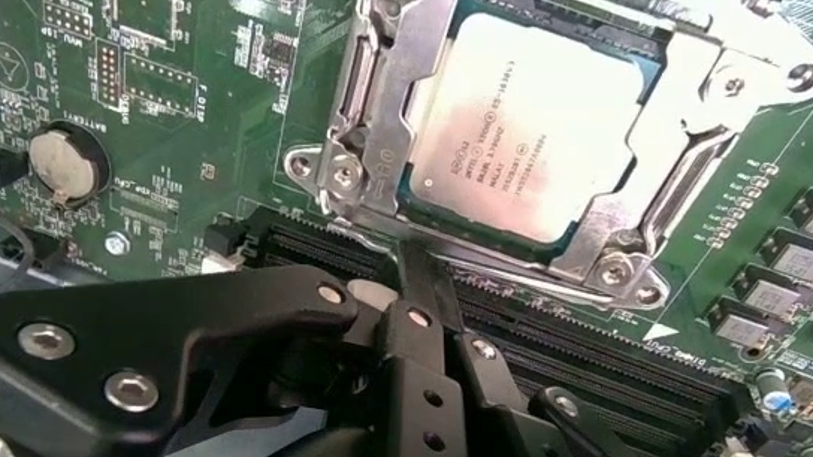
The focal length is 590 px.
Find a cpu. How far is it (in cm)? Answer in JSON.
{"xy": [535, 124], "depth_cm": 12.6}
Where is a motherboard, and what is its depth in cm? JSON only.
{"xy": [123, 60], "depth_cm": 15.0}
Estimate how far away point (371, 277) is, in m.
0.163
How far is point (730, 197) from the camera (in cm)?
13.3
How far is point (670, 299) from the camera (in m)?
0.151
